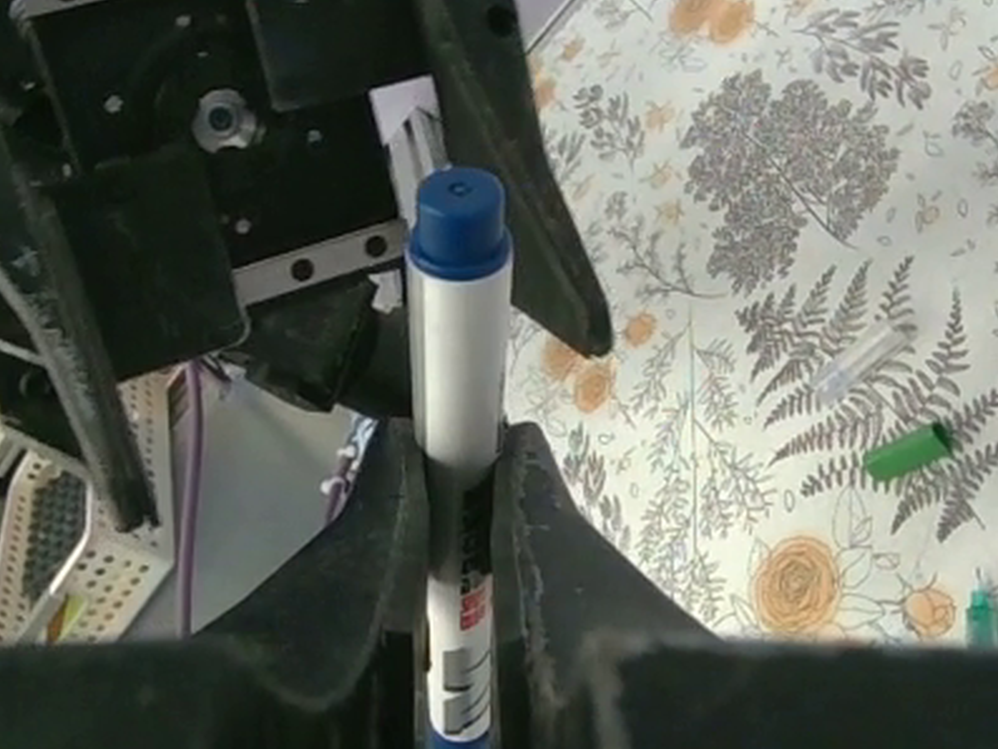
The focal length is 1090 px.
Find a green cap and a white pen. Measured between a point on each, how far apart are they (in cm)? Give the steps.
Green cap: pixel (916, 451), depth ≈ 39.4 cm
White pen: pixel (456, 240), depth ≈ 10.7 cm
Difference across the image ≈ 17.4 cm
Depth difference = 39.4 - 10.7 = 28.7 cm
Distance = √(difference across the image² + depth difference²) = √(17.4² + 28.7²) = 33.6 cm
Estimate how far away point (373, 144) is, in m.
0.274
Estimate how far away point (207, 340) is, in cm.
25.8
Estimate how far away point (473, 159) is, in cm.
23.9
